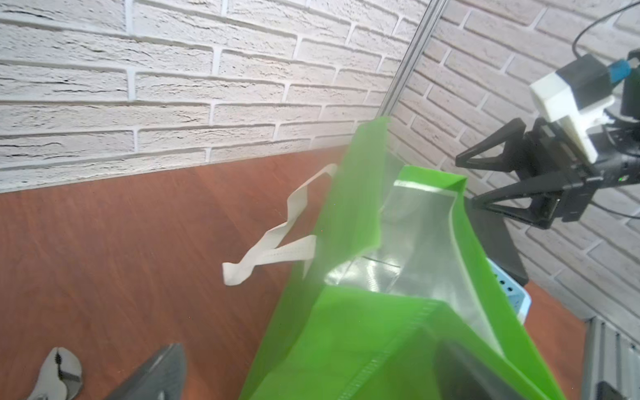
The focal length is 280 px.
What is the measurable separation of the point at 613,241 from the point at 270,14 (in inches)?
33.74

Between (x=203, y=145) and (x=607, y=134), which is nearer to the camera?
(x=607, y=134)

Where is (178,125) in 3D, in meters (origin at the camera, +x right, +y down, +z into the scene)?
(-0.270, -0.134, 0.517)

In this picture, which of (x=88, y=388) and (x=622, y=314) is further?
(x=622, y=314)

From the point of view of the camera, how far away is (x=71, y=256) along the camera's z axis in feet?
1.14

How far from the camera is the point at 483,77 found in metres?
0.75

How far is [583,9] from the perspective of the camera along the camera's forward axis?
598mm

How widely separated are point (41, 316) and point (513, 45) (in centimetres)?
99.7

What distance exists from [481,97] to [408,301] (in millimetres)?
795

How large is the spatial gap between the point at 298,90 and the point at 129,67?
0.35 m

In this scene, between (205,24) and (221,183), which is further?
(221,183)

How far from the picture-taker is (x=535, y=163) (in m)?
0.33

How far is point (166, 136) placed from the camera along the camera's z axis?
51.5 cm

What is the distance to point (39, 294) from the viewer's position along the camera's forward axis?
30.5cm

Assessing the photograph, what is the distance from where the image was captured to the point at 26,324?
282 millimetres

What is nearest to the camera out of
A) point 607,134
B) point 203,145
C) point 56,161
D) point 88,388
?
point 88,388

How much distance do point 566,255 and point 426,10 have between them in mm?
701

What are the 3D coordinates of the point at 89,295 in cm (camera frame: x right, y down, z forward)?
(-27.6, 10.6, 32.3)

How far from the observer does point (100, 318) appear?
0.31 meters

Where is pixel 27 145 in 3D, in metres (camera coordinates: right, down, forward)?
(-0.429, -0.075, 0.390)

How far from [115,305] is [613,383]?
2.751 feet

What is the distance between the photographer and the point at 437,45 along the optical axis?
81.0 centimetres

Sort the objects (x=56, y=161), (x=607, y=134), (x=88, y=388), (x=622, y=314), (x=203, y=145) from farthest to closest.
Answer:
(x=622, y=314)
(x=203, y=145)
(x=56, y=161)
(x=607, y=134)
(x=88, y=388)
